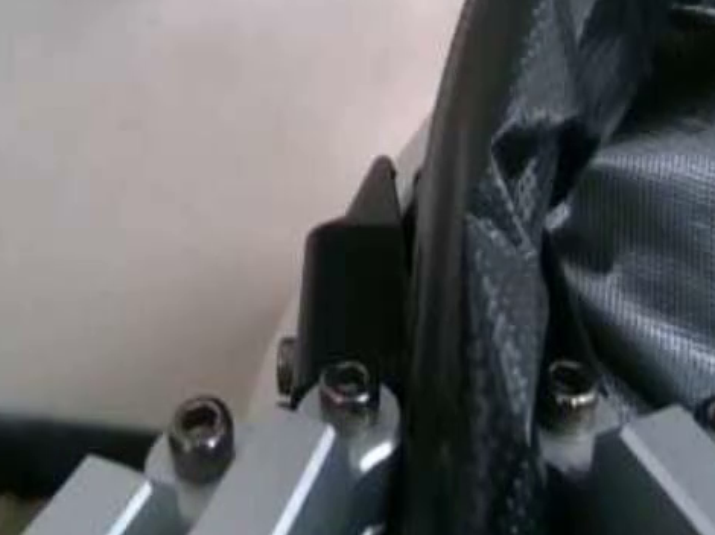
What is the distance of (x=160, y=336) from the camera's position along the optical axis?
0.412 metres

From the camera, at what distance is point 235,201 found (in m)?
0.370

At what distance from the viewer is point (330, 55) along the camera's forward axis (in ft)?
1.100

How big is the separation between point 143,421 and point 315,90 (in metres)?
0.197

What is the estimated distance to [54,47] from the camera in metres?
0.310

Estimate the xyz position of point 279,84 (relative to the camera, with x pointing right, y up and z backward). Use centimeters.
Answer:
(-3.6, 6.3, -33.9)

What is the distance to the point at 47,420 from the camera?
1.416 feet

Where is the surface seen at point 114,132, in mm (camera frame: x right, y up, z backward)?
(-111, 46, -338)

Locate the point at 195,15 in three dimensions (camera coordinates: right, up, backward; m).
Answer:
(-0.069, 0.081, -0.314)

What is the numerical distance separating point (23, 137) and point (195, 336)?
0.419 feet

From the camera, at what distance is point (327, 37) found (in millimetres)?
330

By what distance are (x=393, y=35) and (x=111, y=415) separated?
0.782 ft

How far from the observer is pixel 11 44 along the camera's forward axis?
0.306 meters

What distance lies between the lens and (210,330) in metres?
0.416

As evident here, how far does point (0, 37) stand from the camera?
0.303 metres

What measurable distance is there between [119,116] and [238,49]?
59 mm

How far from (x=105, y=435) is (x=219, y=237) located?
0.135m
